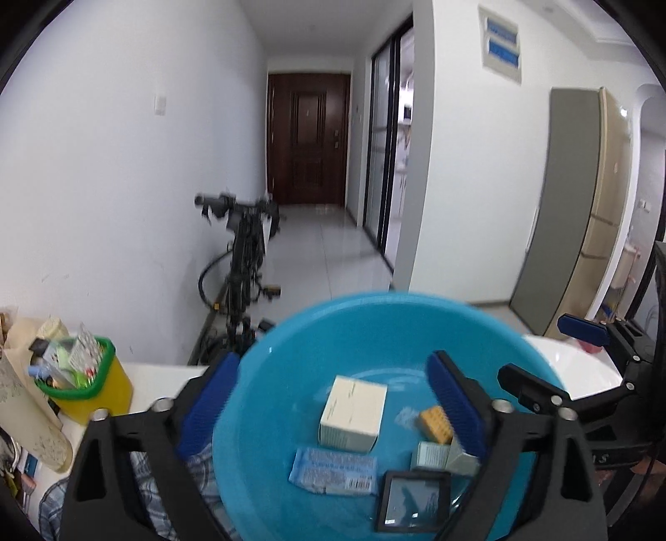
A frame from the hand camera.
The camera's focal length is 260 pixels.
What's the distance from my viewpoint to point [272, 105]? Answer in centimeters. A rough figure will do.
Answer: It's roughly 296 centimeters from the lens.
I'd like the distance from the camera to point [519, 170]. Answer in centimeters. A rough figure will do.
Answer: Its depth is about 116 centimeters.
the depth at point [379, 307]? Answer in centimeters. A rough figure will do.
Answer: 31 centimeters from the camera.
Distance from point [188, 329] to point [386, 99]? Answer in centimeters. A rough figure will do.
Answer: ~240 centimeters
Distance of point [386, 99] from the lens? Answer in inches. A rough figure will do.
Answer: Approximately 74 inches.
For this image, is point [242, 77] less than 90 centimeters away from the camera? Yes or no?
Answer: No
